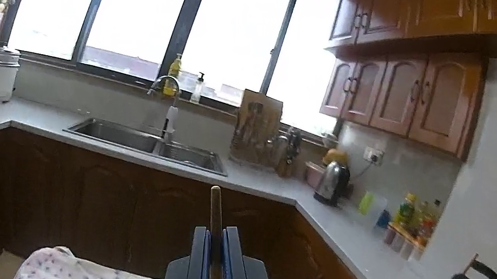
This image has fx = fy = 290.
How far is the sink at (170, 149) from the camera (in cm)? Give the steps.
Physical span ≈ 80.8 cm
Edges: (77, 123), (222, 164)
Span in the image = sqrt((222 - 77)^2 + (164 - 123)^2) = 151 px
Distance from the camera = focal length * physical span / span in the image = 290 * 80.8 / 151 = 155.2 cm
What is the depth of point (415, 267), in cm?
84.6
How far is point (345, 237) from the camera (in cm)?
102.5
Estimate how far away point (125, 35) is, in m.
1.716
